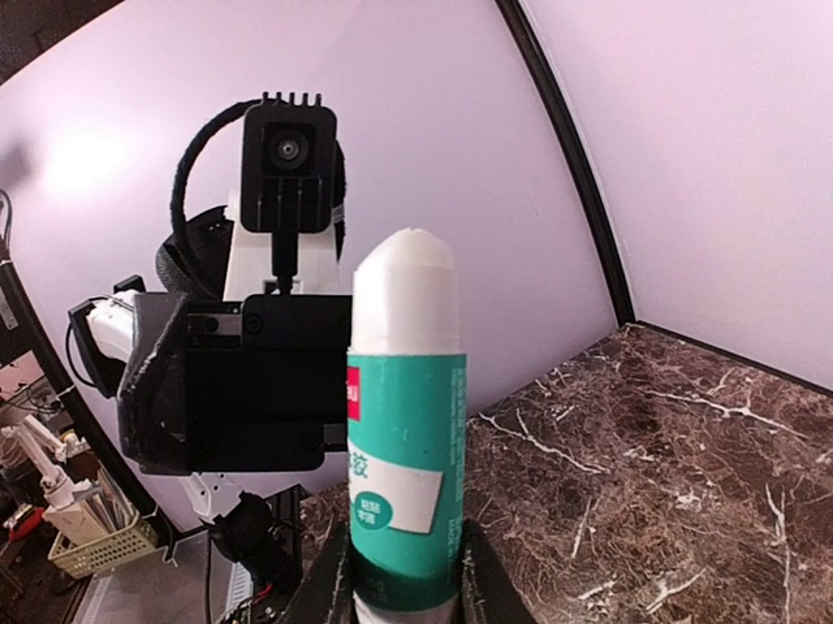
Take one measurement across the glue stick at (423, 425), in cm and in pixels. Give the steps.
Physical span ≈ 2.3 cm
Opposite edges: (348, 425), (465, 425)
Span in pixels = 465 − 348 = 117 px
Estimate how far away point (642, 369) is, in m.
0.646
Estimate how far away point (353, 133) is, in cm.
66.7
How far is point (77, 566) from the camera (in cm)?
67.3
